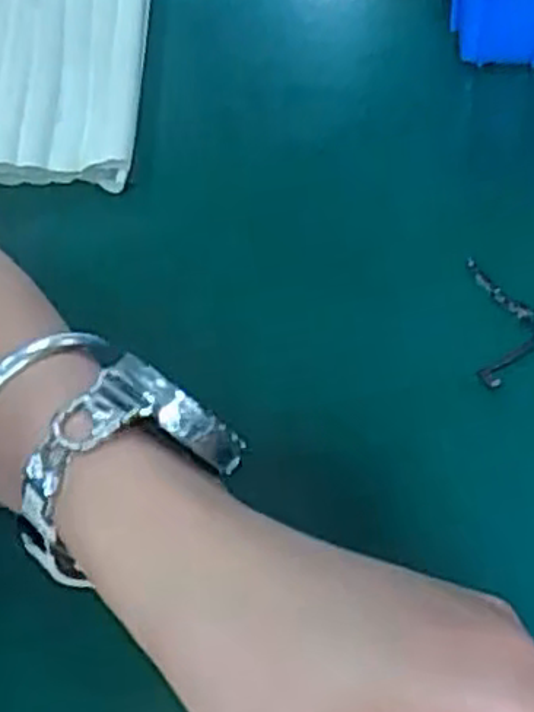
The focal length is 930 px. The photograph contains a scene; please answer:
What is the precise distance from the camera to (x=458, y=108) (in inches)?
15.83

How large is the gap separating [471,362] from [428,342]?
0.018m

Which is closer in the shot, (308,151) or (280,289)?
(280,289)

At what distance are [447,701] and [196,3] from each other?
354 mm

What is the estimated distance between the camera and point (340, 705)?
0.199m

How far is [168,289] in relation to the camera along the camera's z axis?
1.216ft

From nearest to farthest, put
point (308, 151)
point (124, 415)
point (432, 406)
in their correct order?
point (124, 415)
point (432, 406)
point (308, 151)

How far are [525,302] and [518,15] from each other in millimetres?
120

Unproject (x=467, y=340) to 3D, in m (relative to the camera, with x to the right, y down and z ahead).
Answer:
(0.076, -0.006, 0.344)

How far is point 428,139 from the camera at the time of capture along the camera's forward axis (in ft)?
1.301

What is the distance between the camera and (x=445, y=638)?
20.2 cm

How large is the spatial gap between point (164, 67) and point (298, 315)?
0.148 m

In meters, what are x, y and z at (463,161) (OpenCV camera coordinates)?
(0.083, -0.082, 0.388)

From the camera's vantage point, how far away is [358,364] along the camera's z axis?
344 mm

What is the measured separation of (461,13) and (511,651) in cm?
27.1

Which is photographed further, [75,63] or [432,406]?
[75,63]

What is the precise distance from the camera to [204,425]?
0.257 meters

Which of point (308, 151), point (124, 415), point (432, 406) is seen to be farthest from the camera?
point (308, 151)

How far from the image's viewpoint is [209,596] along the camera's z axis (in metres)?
0.219

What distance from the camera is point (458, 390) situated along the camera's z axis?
335 millimetres

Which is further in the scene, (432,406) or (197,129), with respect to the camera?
(197,129)

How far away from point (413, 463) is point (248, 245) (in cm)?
11.4

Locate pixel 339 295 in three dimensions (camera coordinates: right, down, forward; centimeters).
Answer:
(2.8, -2.3, 35.9)
